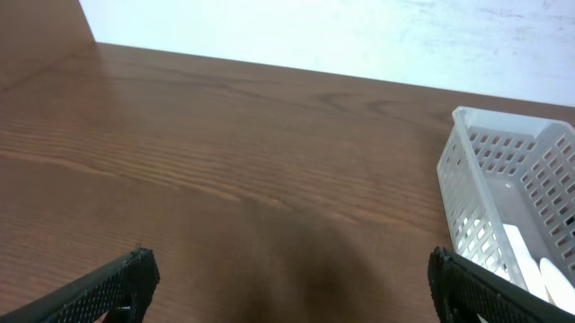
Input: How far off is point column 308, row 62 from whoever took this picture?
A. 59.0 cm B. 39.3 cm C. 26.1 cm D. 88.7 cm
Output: A.
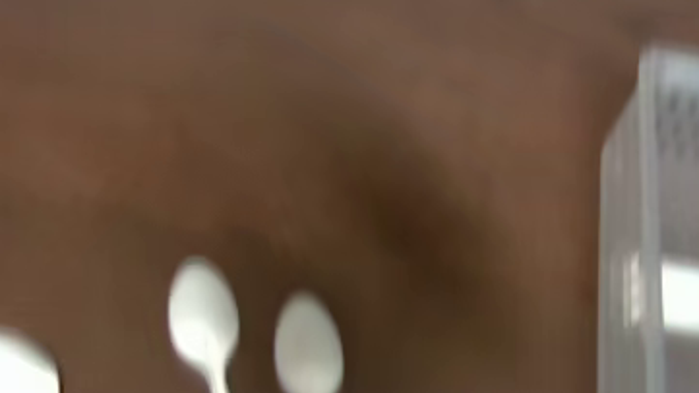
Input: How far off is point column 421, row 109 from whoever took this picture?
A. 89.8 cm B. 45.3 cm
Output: B.
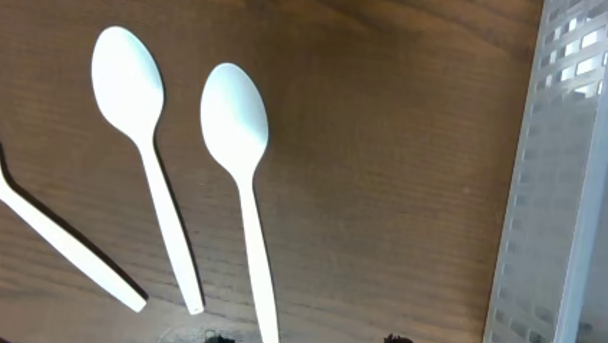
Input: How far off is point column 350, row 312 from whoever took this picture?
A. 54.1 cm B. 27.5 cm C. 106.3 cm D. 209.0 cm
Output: B.
